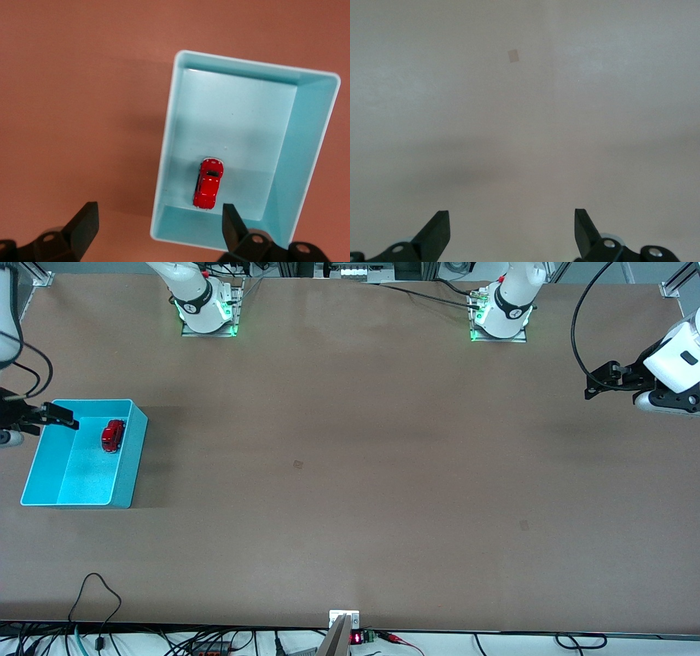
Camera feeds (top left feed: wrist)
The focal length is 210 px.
How far do I shift left or right to line up with the toy at <208, 183>? 75 millimetres right to line up with the toy at <208, 183>.
left or right of the jaws: the box at <306, 141> I'd say right.
